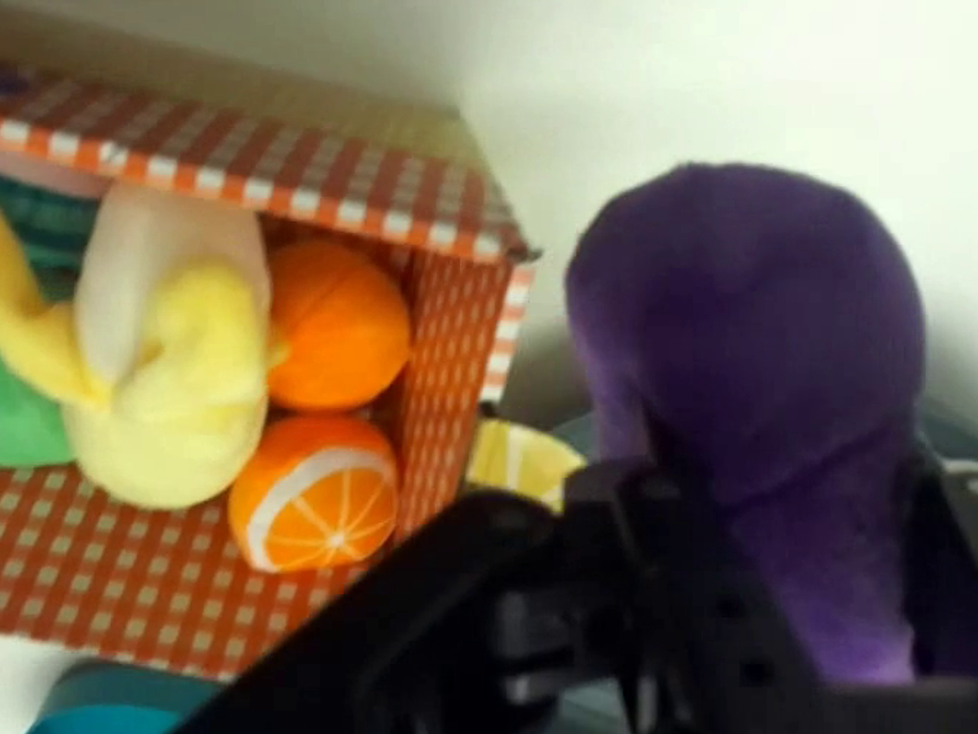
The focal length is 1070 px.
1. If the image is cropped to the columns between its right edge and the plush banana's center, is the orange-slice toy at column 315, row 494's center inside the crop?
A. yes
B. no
A
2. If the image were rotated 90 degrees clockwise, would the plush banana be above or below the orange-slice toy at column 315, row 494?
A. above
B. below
A
